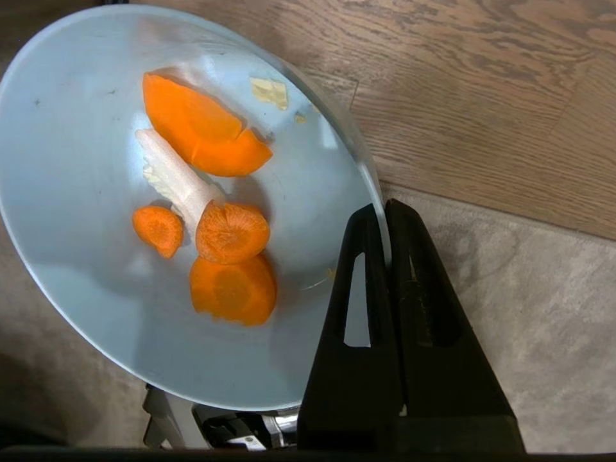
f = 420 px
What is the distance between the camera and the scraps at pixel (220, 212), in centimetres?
About 13.9 cm.
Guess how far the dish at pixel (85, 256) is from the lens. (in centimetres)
13.9 cm.
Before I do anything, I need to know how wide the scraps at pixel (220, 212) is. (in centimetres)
About 2.3 cm across.
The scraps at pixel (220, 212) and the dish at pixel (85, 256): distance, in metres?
I get 0.048 m.
